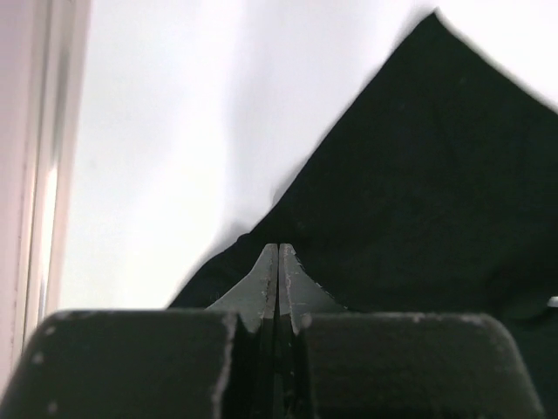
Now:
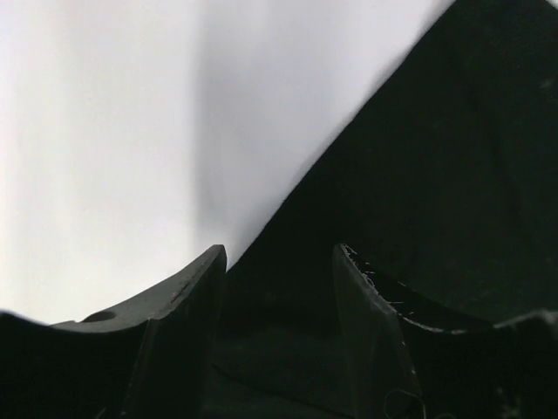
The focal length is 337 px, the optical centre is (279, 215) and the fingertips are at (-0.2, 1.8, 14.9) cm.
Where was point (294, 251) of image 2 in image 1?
[315, 192]
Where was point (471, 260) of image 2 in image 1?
[428, 191]
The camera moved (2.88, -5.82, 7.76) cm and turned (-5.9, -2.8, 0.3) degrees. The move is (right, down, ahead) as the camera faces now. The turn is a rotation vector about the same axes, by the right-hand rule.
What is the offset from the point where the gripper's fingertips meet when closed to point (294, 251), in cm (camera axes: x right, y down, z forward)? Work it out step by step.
Match in image 1: (315, 192)
Lens distortion: small
With the camera's turn undone = (315, 192) rotated by (5.9, 2.8, -0.3) degrees = (332, 156)
Shift in y = 156 − 251 = -95 px
Pixels from centre = 156 − 215 = -59 px
Depth = (focal length × move down − pixels from centre × move ahead) / shift = (337 × (-5.82) − (-59) × 7.76) / (-95) = (-1961.34 − (-457.84)) / (-95) = -1503.5 / (-95) = 15.8 cm
Right of the camera = (x − centre x) × depth / focal length = (294 − 279) × 15.8 / 337 = 0.7 cm
Down from the camera = (y − centre y) × depth / focal length = (251 − 215) × 15.8 / 337 = 1.7 cm
From the fingertips = (right, down, depth) − fingertips = (0.7, 1.7, 15.8) − (-0.2, 1.8, 14.9) = (0.9, -0.1, 0.9) cm
If I closed now, would that point be between the fingertips? maybe
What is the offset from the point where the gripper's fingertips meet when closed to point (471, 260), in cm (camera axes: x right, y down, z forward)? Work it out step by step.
Match in image 1: (428, 191)
Lens distortion: small
With the camera's turn undone = (428, 191) rotated by (5.9, 2.8, -0.3) degrees = (450, 154)
Shift in y = 154 − 260 = -106 px
Pixels from centre = 154 − 215 = -61 px
Depth = (focal length × move down − pixels from centre × move ahead) / shift = (337 × (-5.82) − (-61) × 7.76) / (-106) = (-1961.34 − (-473.36)) / (-106) = -1487.98 / (-106) = 14.0 cm
Right of the camera ≈ 8.1 cm
Down from the camera ≈ 1.9 cm
From the fingertips = (right, down, depth) − fingertips = (8.1, 1.9, 14.0) − (-0.2, 1.8, 14.9) = (8.3, 0.1, -0.9) cm
If I closed now, would that point be between the fingertips? no
